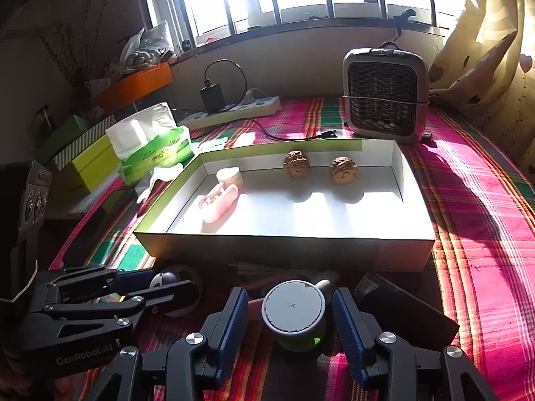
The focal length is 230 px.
Report the depth value at the power strip at [237, 110]. Roughly is fine.
Maybe 45 cm.
How far into the scene is the green tissue pack at [150, 140], counting from the camera? Roughly is fine.
About 34 cm.
How far should the jaws open to grab the grey lid at [294, 312]? Roughly is fine.
My estimate is 3 cm.
Can you tell how far the grey lid at [294, 312] is from the camera? Roughly is fine.
Looks like 12 cm.
distance from camera to the small heater at [384, 95]? Roughly is fine.
The small heater at [384, 95] sits about 24 cm away.
